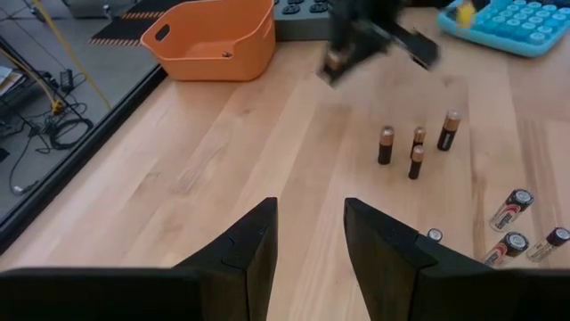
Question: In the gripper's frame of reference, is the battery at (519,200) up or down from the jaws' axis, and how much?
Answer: 0.046 m down

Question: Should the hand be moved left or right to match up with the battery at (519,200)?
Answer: right

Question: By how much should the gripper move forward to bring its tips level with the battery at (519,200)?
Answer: 0.101 m

